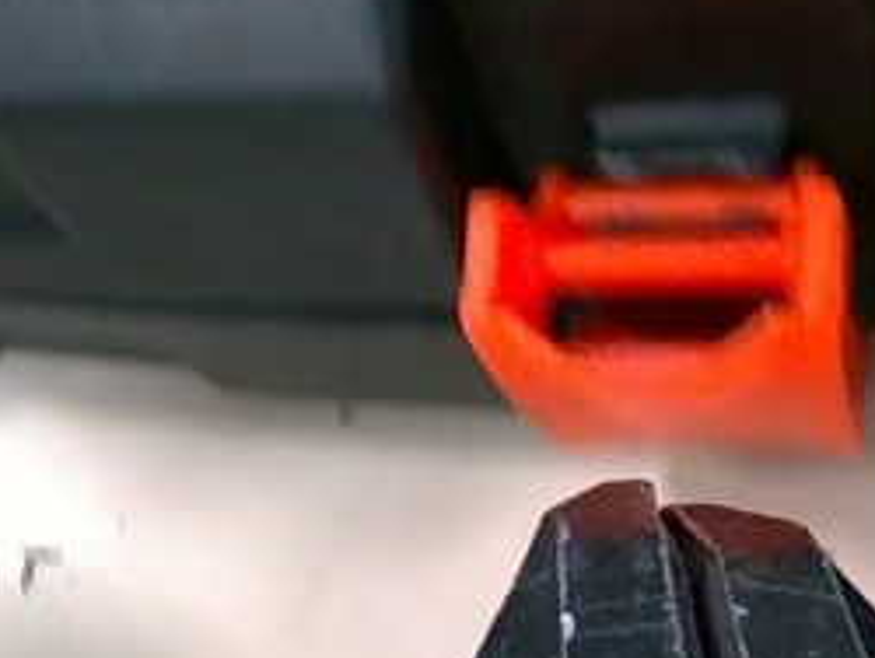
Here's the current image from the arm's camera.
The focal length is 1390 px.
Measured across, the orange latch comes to 2.8 centimetres.
